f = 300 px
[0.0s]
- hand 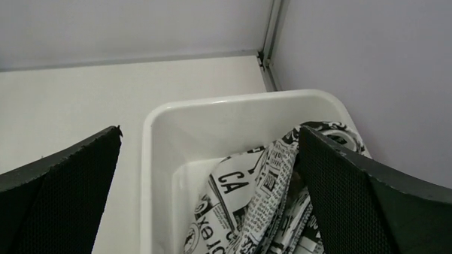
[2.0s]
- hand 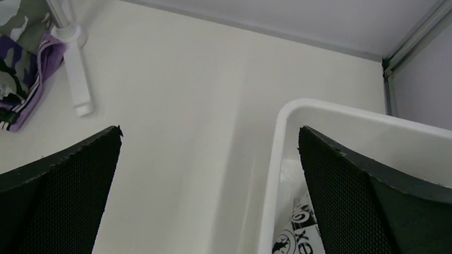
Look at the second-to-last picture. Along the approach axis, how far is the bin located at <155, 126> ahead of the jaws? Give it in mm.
136 mm.
